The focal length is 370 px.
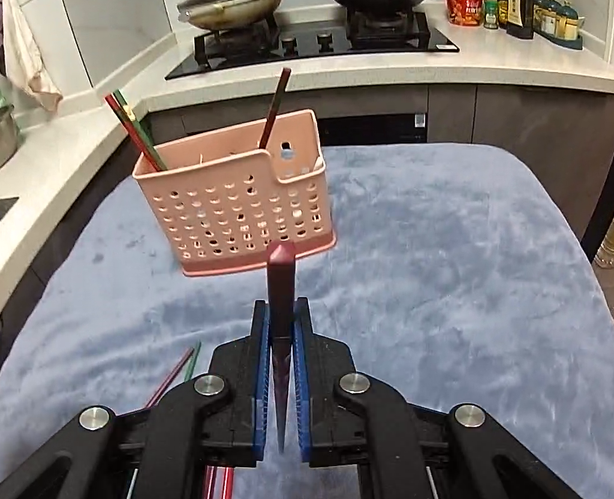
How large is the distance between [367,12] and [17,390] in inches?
43.78

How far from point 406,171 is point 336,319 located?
0.264m

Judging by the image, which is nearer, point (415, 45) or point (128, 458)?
point (128, 458)

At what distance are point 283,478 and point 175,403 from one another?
23.7 cm

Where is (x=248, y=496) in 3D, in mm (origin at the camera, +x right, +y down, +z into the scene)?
(-42, 197, 245)

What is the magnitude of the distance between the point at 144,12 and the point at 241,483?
4.295 feet

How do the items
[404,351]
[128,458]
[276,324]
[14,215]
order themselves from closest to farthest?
[128,458] → [276,324] → [404,351] → [14,215]

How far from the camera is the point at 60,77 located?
0.747 metres

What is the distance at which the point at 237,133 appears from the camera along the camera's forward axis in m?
0.372

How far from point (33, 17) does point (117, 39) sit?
284mm

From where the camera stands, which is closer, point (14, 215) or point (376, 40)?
point (14, 215)

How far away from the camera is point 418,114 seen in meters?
0.809

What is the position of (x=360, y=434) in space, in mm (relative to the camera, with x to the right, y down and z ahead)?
(11, 38, 70)

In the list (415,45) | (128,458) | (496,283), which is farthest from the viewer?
(415,45)

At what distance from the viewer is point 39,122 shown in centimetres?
83.3

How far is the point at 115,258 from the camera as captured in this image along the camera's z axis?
466 mm

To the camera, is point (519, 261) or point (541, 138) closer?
point (519, 261)

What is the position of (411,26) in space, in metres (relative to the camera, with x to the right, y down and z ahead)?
(0.308, -0.621, 0.883)

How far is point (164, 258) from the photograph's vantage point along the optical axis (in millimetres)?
455

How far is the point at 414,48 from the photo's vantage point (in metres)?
0.794

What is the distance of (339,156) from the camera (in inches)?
22.67

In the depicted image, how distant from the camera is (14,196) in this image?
0.554 meters

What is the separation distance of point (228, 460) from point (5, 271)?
0.549 m
